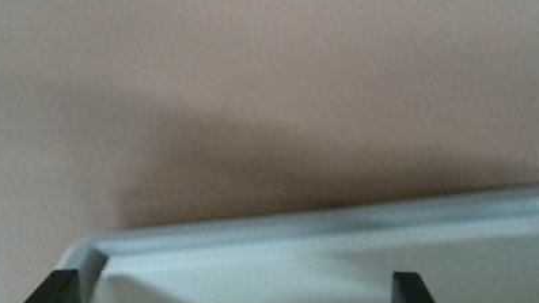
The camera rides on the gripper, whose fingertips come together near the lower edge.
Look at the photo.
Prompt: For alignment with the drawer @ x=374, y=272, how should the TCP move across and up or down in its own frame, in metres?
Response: 0.060 metres to the right / 0.026 metres down

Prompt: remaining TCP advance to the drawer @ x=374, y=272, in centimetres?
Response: about 8.3 centimetres

